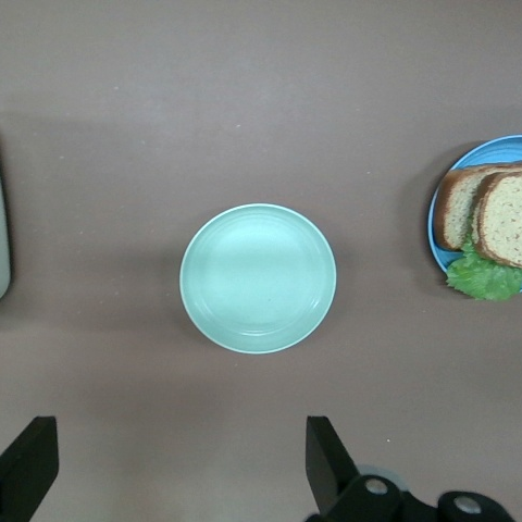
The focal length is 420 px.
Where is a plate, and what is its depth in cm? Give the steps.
Location: (258, 272)
Edge pixels: (179, 278), (335, 278)
Size in pixels = 335 − 179 = 156 px
True size ≈ 20.0 cm
Depth = focal length × true size ÷ size in pixels = 420 × 20.0 ÷ 156 = 53.8 cm
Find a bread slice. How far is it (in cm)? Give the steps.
Location: (514, 207)
Edge pixels: (513, 173), (513, 265)
Size in pixels = 265 − 173 = 92 px
True size ≈ 10.4 cm
Depth = focal length × true size ÷ size in pixels = 420 × 10.4 ÷ 92 = 47.5 cm
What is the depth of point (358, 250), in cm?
55.3
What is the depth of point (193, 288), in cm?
55.5
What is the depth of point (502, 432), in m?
0.611
